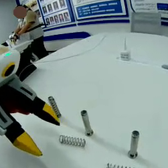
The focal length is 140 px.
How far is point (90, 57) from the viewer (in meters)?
0.673

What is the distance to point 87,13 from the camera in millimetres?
2589

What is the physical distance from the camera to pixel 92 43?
0.917m

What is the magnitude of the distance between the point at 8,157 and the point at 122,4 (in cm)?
246.4

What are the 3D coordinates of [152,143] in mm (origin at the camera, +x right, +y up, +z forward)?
(126, -103, 218)

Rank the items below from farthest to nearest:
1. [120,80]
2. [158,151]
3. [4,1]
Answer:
1. [4,1]
2. [120,80]
3. [158,151]

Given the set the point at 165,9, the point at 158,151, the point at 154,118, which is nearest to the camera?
the point at 158,151

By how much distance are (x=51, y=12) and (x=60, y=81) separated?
10.931 feet

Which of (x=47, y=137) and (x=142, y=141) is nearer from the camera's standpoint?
(x=142, y=141)

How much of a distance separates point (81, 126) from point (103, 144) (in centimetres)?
7.1

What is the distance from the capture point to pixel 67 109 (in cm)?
35.6

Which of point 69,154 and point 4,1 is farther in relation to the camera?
point 4,1

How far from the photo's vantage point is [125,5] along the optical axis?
200.4 centimetres

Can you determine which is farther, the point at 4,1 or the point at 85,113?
the point at 4,1

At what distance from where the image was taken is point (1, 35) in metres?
3.797

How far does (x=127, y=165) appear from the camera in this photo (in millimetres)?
194

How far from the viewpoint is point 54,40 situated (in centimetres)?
370.6

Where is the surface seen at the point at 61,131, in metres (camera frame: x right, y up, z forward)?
(-0.050, -0.103, 0.293)

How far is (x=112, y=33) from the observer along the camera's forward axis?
1121 mm

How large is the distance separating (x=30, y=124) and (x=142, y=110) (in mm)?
279

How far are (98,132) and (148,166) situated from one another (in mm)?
121

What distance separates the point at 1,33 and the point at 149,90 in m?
4.744

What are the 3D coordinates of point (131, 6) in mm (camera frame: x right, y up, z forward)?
(751, 1280, 1953)
